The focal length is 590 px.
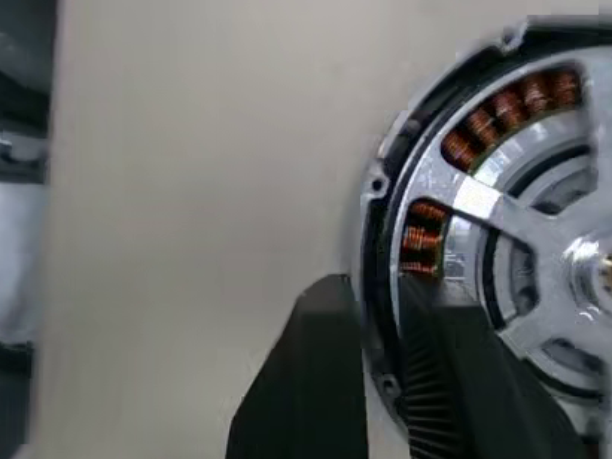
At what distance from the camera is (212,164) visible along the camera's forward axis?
0.120 metres

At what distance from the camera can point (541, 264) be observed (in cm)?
11.2

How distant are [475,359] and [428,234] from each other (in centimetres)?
5.0

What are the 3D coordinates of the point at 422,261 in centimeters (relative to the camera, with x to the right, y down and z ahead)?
(2.3, 0.6, 11.6)

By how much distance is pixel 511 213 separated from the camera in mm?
114

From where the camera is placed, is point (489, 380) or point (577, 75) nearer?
point (489, 380)

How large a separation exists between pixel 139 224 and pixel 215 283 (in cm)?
1.9

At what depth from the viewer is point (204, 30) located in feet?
0.400

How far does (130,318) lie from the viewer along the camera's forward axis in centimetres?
11.3

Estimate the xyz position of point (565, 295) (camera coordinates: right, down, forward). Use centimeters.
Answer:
(4.9, 1.3, 11.2)

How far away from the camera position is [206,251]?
11.8cm

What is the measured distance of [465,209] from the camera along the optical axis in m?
0.115

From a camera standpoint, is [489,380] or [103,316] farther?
[103,316]

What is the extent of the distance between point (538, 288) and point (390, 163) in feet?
0.122

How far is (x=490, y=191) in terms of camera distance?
0.114 m

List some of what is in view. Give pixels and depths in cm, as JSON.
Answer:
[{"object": "spoked rotor", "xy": [611, 274], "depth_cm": 11.2}]
